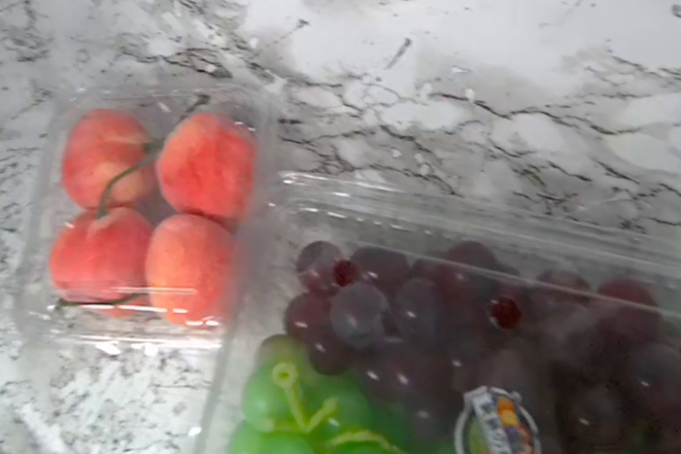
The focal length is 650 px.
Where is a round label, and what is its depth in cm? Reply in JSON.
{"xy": [497, 440], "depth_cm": 17.0}
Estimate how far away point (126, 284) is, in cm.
25.2
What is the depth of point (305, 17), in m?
0.320
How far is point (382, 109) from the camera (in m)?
0.293
